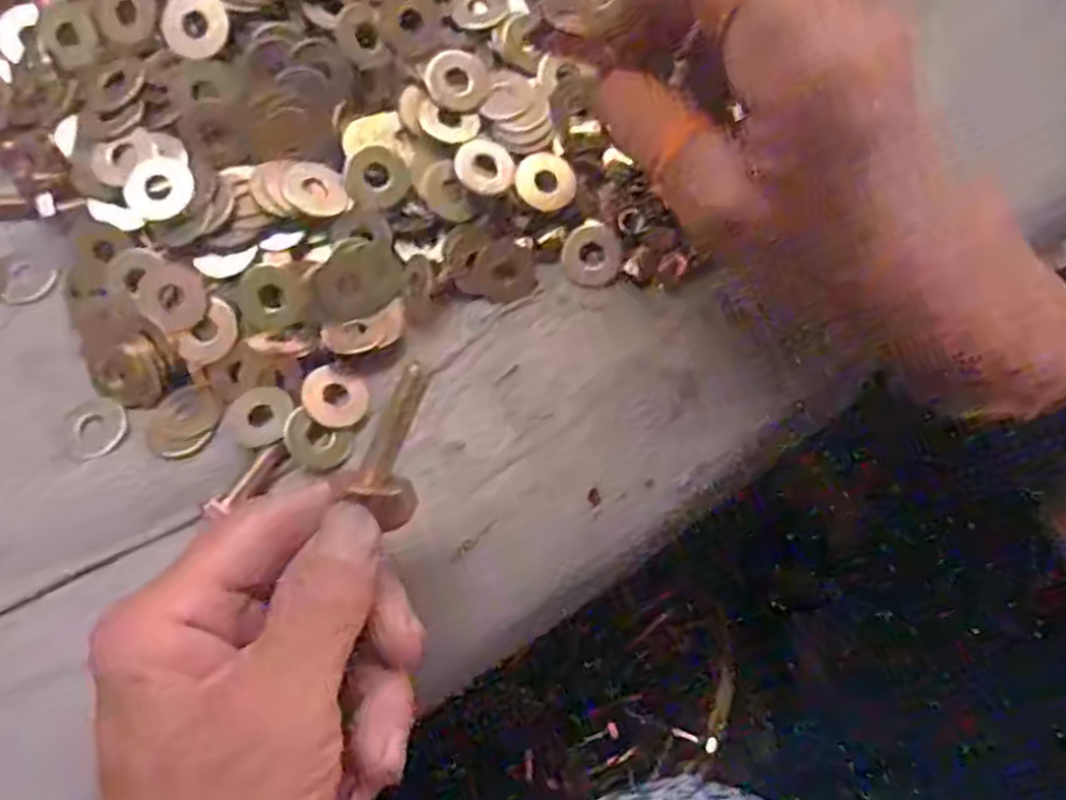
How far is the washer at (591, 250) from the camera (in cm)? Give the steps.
Opposite edges: (590, 219), (590, 288)
Physical span ≈ 2.4 cm
Span in the image = 288 − 219 = 69 px
Focal length ≈ 810 px
Distance from the camera = focal length × physical span ÷ span in the image = 810 × 2.4 ÷ 69 = 28.2 cm
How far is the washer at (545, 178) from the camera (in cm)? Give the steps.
Opposite edges: (513, 183), (577, 183)
Physical span ≈ 2.2 cm
Span in the image = 577 − 513 = 64 px
Distance from the camera = focal length × physical span ÷ span in the image = 810 × 2.2 ÷ 64 = 27.8 cm
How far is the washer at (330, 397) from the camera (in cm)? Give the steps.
Opposite edges: (299, 397), (370, 397)
Physical span ≈ 2.2 cm
Span in the image = 370 − 299 = 71 px
Distance from the camera = focal length × physical span ÷ span in the image = 810 × 2.2 ÷ 71 = 25.1 cm
